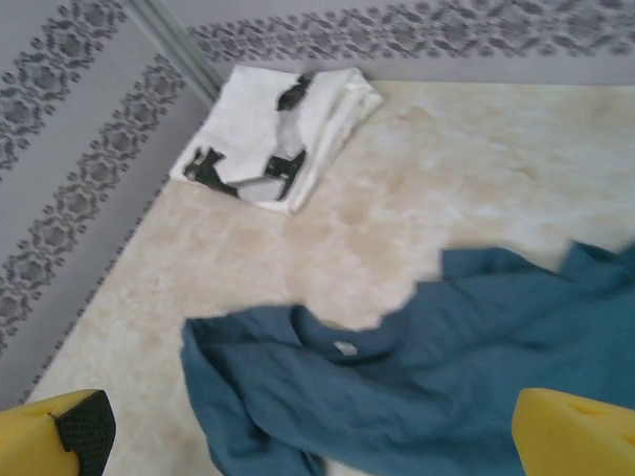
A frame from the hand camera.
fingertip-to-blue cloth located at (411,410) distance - 0.243 metres.
